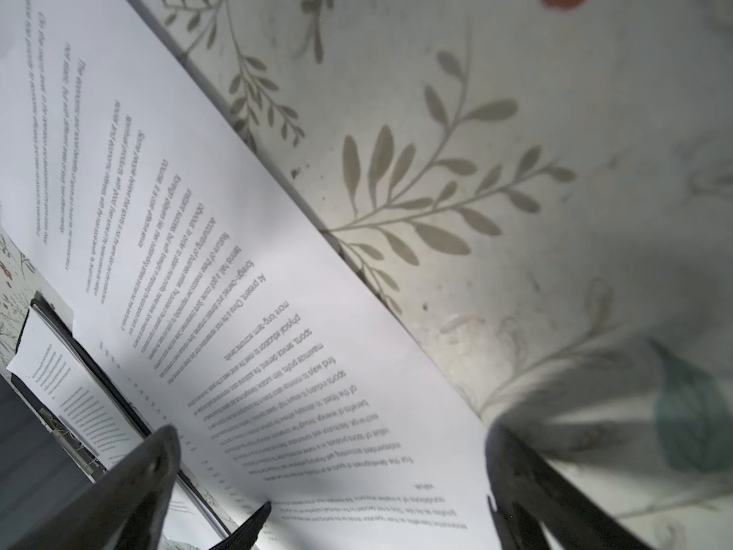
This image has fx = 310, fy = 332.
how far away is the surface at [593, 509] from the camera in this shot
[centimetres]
about 7.1 cm
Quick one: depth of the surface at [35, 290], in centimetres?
about 22.5 cm
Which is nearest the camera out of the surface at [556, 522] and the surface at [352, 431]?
the surface at [556, 522]
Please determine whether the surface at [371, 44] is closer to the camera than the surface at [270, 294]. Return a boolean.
true
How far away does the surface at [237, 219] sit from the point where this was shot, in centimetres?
about 10.2 cm
